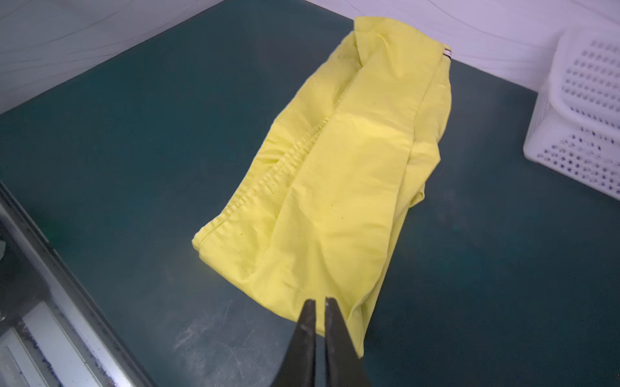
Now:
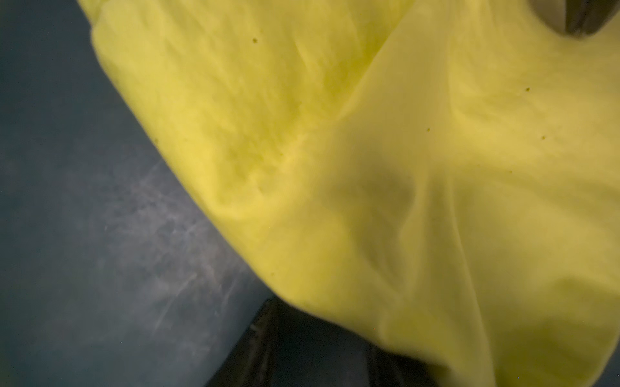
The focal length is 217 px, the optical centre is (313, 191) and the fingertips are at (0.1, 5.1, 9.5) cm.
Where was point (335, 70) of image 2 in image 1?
[267, 229]
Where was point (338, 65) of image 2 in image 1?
[267, 227]
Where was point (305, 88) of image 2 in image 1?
[259, 238]
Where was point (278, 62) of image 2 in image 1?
[249, 235]
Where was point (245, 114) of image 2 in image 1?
[243, 254]
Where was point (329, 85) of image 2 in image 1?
[266, 234]
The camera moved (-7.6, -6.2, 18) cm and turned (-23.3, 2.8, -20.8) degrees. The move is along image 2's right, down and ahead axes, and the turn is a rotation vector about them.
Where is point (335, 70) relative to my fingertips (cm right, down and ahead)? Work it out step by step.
Same point in image 1: (267, 229)
Lens distortion: small
Corrected for the turn = (267, 229) rotated by (23.3, -2.8, 20.8) degrees = (260, 119)
Disparity in x = 260 − 335 = -75 px
Pixels from centre = 260 − 313 = -53 px
Depth = (focal length × move right − pixels from centre × move ahead) ÷ disparity = (217 × (-7.6) − (-53) × 18) ÷ (-75) = (-1649.2 − (-954)) ÷ (-75) = -695.2 ÷ (-75) = 9.3 cm
Right of the camera ≈ 1.0 cm
Down from the camera ≈ -4.8 cm
Offset = (right, down, depth) − fingertips = (1.0, -4.8, 9.3) − (0.1, 5.1, 9.5) = (0.9, -9.9, -0.2) cm
Between the fingers? no
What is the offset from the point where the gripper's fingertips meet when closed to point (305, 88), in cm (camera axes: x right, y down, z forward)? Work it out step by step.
Same point in image 1: (259, 238)
Lens distortion: small
Corrected for the turn = (259, 238) rotated by (23.3, -2.8, 20.8) degrees = (250, 125)
Disparity in x = 250 − 305 = -55 px
Pixels from centre = 250 − 313 = -63 px
Depth = (focal length × move right − pixels from centre × move ahead) ÷ disparity = (217 × (-7.6) − (-63) × 18) ÷ (-55) = (-1649.2 − (-1134)) ÷ (-55) = -515.2 ÷ (-55) = 9.4 cm
Right of the camera ≈ -0.3 cm
Down from the camera ≈ -4.2 cm
Offset = (right, down, depth) − fingertips = (-0.3, -4.2, 9.4) − (0.1, 5.1, 9.5) = (-0.4, -9.3, -0.1) cm
Between the fingers? no
